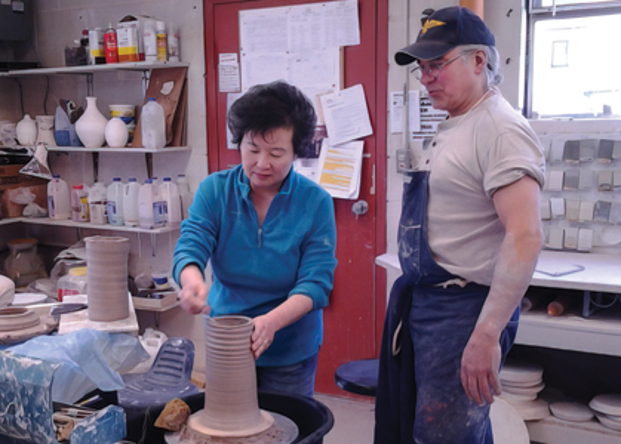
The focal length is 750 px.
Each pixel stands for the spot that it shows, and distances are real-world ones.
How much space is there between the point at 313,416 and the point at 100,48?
3080 millimetres

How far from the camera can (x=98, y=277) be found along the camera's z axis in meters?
2.64

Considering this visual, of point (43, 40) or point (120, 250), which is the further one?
point (43, 40)

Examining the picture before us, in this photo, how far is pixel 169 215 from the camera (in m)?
4.31

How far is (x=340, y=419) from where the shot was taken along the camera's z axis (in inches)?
152

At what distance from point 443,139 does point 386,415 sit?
857 mm

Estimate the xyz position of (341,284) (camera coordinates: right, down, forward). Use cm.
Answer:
(17, 34, 408)

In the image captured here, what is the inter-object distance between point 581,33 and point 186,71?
2117 millimetres

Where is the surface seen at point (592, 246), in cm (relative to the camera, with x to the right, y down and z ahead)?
(129, 11, 352)

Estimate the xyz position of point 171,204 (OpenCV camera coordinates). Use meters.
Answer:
(-0.81, -0.10, 4.31)

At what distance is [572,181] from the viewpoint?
11.5ft

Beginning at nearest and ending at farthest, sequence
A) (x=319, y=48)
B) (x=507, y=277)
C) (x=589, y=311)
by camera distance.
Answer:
(x=507, y=277), (x=589, y=311), (x=319, y=48)

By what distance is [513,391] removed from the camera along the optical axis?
10.7 ft

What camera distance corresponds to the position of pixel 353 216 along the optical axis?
4.03 m

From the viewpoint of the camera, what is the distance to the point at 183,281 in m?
2.09

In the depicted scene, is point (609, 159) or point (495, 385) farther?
point (609, 159)

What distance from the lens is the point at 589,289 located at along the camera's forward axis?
2968 mm

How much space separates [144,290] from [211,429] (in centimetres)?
265

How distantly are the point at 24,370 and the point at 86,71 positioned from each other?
10.8 ft

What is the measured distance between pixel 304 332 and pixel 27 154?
309cm

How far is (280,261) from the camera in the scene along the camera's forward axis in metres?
2.14

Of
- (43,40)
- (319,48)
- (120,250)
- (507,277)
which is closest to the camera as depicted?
(507,277)

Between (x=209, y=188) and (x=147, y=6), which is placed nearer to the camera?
(x=209, y=188)
